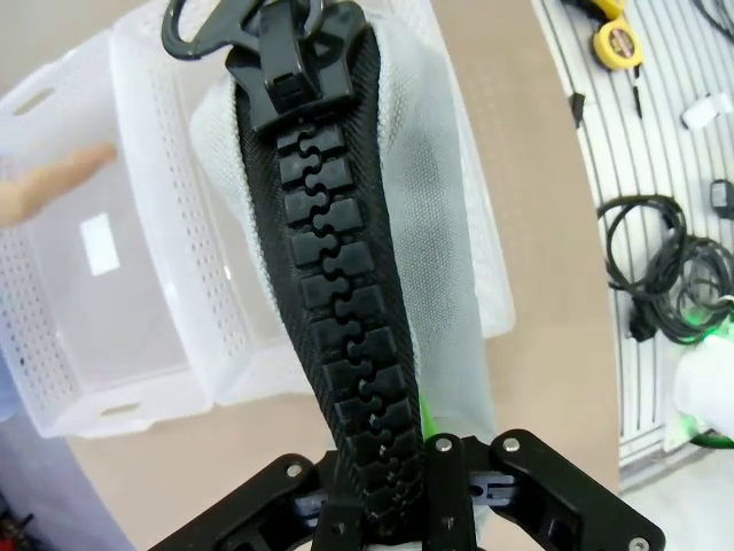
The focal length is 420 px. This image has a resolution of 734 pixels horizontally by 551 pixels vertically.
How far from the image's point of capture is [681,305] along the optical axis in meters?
0.450

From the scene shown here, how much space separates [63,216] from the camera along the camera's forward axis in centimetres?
31.9

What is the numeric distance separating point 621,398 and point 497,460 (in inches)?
20.92

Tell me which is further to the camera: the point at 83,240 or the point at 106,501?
the point at 106,501

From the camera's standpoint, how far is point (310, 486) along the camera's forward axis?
0.318ft

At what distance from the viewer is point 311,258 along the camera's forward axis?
0.075 metres

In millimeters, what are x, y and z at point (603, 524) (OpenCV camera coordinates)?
(50, 52, 68)

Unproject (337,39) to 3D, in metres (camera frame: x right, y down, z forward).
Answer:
(-0.007, -0.050, 0.076)

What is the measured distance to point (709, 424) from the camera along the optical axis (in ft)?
1.409

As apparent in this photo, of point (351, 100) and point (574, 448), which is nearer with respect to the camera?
point (351, 100)

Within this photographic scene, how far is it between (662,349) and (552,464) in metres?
0.536

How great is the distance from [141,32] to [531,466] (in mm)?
348

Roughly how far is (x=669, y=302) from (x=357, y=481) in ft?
1.756

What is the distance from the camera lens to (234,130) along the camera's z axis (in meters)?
0.080

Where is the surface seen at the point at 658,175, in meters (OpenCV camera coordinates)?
(0.374, -0.139, 0.436)

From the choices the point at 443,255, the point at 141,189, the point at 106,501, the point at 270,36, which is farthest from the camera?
the point at 106,501

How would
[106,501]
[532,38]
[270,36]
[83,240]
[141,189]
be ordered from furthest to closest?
1. [106,501]
2. [83,240]
3. [532,38]
4. [141,189]
5. [270,36]

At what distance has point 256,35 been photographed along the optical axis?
76 millimetres

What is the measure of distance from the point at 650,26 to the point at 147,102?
59.8 cm

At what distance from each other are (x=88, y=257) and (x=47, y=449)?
189.2 cm

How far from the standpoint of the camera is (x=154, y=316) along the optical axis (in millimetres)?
337

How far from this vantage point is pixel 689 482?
3.975 ft

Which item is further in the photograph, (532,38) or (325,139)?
(532,38)
